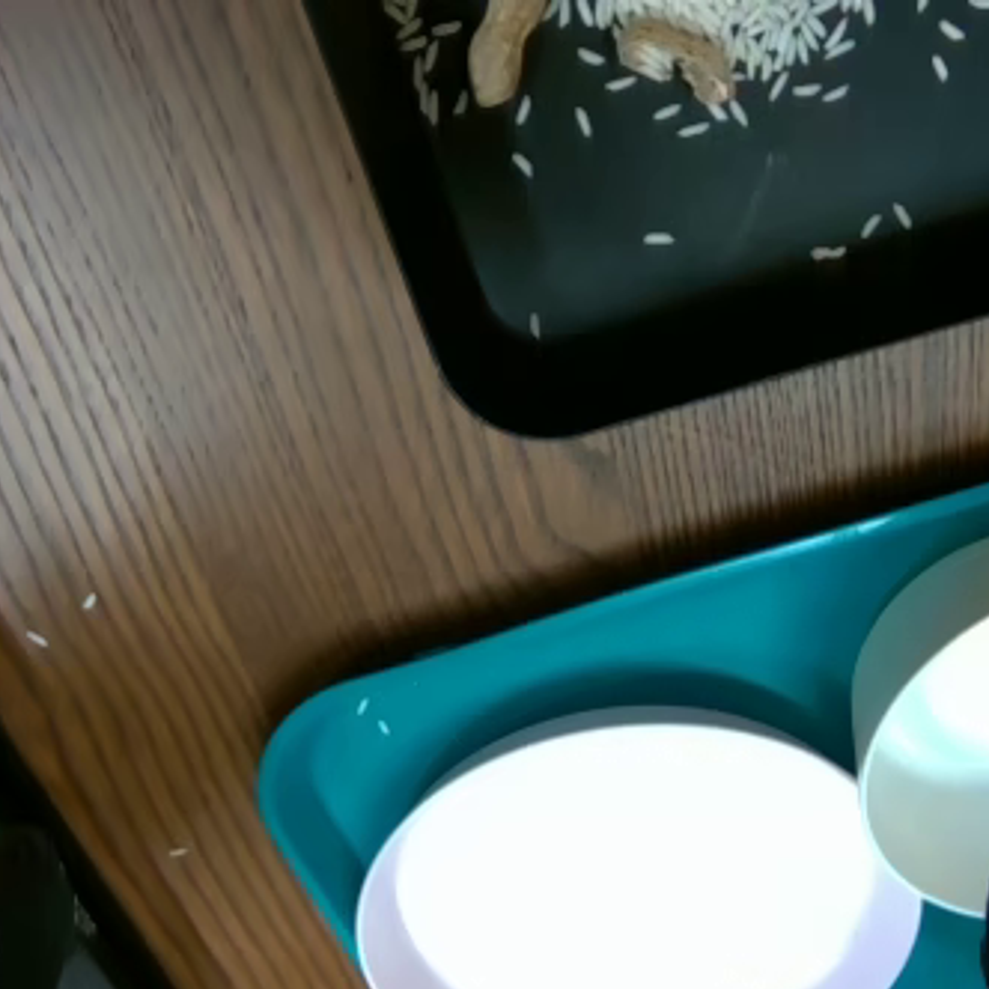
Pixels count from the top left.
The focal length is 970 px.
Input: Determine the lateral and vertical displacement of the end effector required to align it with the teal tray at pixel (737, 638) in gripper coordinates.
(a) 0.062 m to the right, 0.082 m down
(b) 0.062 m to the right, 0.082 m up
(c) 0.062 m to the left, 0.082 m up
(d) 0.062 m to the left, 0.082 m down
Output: (a) 0.062 m to the right, 0.082 m down
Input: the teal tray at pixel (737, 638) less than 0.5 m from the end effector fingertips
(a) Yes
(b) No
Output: (a) Yes
